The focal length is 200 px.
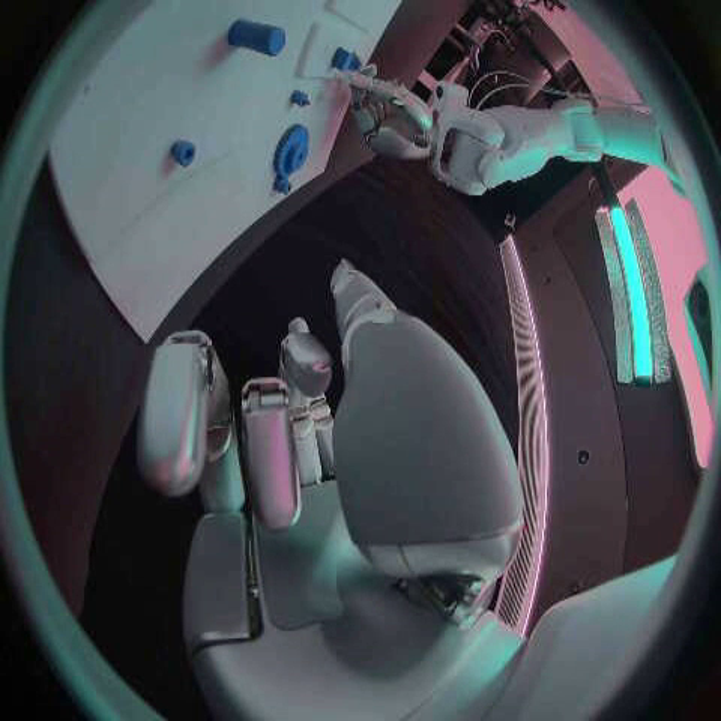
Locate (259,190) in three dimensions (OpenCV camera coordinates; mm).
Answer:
(-124, -173, 206)

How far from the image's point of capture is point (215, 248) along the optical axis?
193mm

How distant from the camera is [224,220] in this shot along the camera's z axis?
0.181m

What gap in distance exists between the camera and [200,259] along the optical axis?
17.6cm

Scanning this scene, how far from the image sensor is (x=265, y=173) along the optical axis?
0.194 metres

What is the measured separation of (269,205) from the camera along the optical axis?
25.2cm

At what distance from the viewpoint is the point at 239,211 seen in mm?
197

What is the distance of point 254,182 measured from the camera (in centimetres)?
18.8

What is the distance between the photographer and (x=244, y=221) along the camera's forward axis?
0.217 meters

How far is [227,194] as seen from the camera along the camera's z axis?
160 millimetres

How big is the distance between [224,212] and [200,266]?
5.7cm

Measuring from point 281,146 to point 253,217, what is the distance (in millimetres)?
88

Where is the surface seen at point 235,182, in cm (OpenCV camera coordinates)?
(-12.8, -14.9, 15.9)

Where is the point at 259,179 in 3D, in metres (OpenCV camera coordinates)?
(-0.118, -0.175, 0.192)
